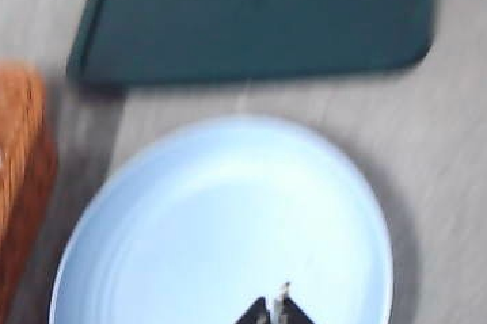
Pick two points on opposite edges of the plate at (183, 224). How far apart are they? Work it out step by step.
Real size ~ 19.3 cm
Edge pixels: (51, 296), (387, 226)
Size in the image = sqrt((387 - 51)**2 + (296 - 226)**2) = 343 px
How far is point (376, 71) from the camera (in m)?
0.364
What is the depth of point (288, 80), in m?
0.390
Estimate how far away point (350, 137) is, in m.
0.360
